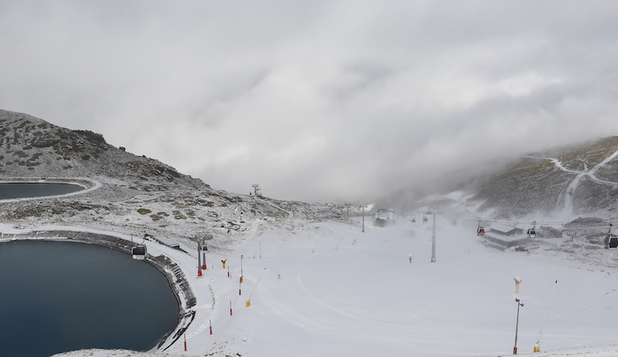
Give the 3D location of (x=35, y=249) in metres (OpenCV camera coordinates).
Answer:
(-37.08, 9.83, 53.10)

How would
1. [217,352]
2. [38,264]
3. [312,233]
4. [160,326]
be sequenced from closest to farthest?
1. [217,352]
2. [160,326]
3. [38,264]
4. [312,233]

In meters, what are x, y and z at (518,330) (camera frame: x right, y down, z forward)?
(15.68, 11.60, 30.21)

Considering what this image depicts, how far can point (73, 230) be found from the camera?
5874 cm

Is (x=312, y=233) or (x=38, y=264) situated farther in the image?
(x=312, y=233)

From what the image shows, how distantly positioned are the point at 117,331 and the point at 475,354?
27.6 metres

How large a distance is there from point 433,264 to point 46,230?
2178 inches

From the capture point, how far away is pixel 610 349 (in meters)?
21.2

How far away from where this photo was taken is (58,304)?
37174mm

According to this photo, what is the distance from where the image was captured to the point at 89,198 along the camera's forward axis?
7542 centimetres

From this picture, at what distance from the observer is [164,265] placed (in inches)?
1900

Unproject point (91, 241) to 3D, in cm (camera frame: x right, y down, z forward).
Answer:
(-3154, 931, 5700)

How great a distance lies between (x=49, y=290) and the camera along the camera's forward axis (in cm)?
4047

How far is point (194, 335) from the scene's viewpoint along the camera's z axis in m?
30.4

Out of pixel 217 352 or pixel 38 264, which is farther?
pixel 38 264

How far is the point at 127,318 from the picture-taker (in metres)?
35.3

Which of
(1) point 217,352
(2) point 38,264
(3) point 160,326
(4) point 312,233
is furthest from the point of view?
(4) point 312,233

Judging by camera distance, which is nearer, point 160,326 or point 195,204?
point 160,326

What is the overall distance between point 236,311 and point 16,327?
710 inches

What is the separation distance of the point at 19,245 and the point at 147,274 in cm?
2214

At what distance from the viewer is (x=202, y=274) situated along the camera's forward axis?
4369 cm

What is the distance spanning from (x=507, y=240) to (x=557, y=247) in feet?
39.9

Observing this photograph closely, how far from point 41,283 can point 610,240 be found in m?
62.2
